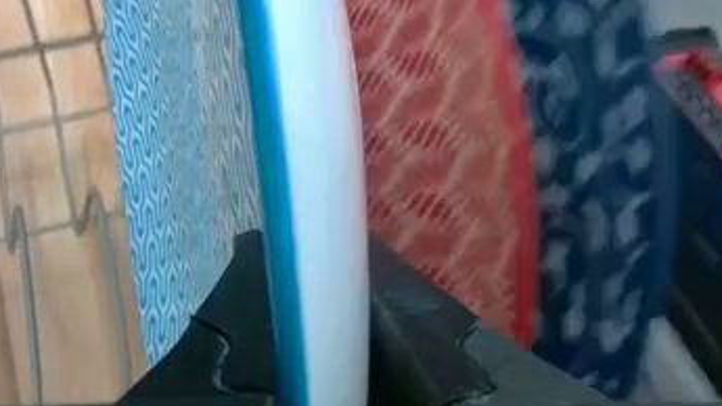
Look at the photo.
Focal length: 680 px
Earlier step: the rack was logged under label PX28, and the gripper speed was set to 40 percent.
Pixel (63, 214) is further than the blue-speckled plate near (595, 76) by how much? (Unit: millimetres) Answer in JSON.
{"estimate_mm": 179}

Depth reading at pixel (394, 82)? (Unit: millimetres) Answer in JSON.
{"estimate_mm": 114}

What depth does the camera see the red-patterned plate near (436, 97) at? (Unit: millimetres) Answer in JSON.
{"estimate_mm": 112}

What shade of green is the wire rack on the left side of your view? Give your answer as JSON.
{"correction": "the wire rack is not green", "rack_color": "grey"}

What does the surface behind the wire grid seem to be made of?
It seems to be made of light-coloured wood.

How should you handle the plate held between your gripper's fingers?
Keep a firm but gentle grip on it and move slowly so it doesn't slip or knock against the other plates.

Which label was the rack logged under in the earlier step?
The rack was logged under label PX28.

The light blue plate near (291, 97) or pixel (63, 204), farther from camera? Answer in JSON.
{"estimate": "pixel (63, 204)"}

